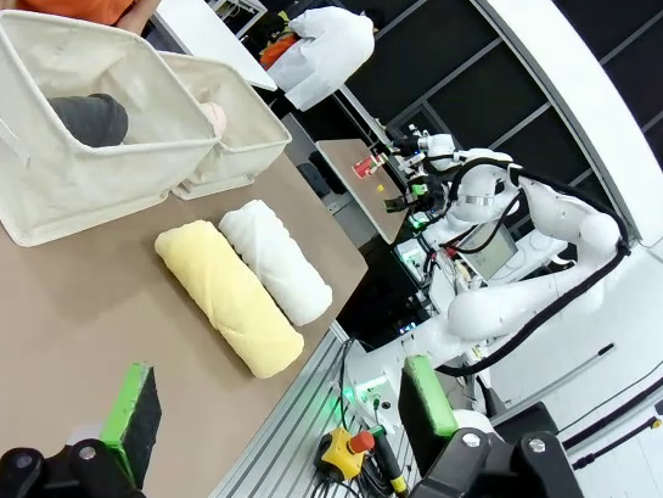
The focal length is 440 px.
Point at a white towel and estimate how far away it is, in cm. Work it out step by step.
Position in the image: (253, 229)
Endpoints: (238, 210), (319, 314)
Size in pixels = √((319 − 238)² + (314 − 210)²) = 132 px
Real size ≈ 20.1 cm
Depth = focal length × real size / size in pixels = 440 × 20.1 / 132 = 67.0 cm
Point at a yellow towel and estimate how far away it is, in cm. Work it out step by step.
Position in the image: (220, 284)
Endpoints: (178, 228), (285, 367)
Size in pixels = √((285 − 178)² + (367 − 228)²) = 175 px
Real size ≈ 21.4 cm
Depth = focal length × real size / size in pixels = 440 × 21.4 / 175 = 53.8 cm
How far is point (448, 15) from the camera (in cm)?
371.7
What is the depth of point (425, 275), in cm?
203.0
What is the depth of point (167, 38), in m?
1.14
